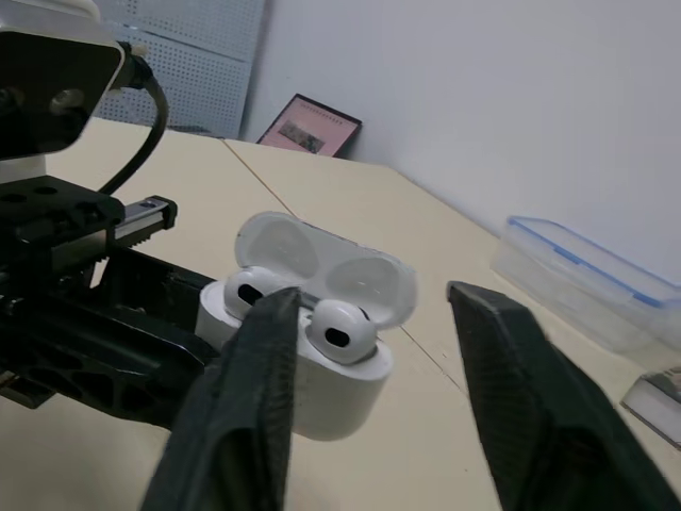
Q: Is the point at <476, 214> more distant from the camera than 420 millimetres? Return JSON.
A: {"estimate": true}
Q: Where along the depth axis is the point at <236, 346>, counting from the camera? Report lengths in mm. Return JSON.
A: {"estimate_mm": 75}
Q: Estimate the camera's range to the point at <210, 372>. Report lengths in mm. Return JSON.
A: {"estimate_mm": 69}
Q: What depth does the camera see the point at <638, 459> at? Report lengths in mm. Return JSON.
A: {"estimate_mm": 59}
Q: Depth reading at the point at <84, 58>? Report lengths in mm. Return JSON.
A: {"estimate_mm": 112}
